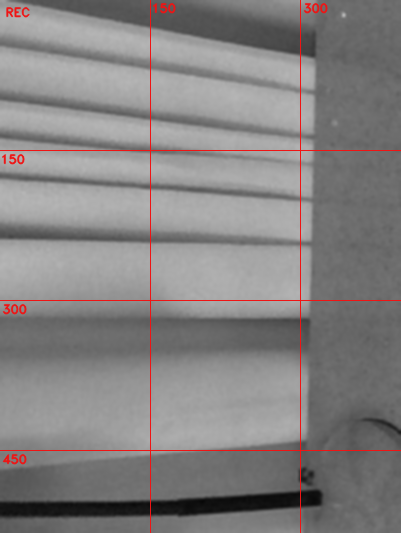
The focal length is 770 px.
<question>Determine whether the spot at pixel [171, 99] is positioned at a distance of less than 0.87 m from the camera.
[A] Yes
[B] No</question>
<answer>A</answer>
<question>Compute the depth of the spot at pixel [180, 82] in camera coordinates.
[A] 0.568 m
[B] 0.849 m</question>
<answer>A</answer>
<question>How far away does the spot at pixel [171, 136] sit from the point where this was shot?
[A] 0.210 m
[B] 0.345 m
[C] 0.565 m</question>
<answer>C</answer>
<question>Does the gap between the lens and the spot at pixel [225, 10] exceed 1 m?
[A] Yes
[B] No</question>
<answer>B</answer>
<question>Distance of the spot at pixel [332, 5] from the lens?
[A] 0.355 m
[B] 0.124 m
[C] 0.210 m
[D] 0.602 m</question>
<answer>D</answer>
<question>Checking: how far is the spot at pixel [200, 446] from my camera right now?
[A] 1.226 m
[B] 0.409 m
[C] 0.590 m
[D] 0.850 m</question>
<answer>C</answer>
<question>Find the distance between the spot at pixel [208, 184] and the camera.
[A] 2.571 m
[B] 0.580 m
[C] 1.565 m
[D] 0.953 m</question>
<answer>B</answer>
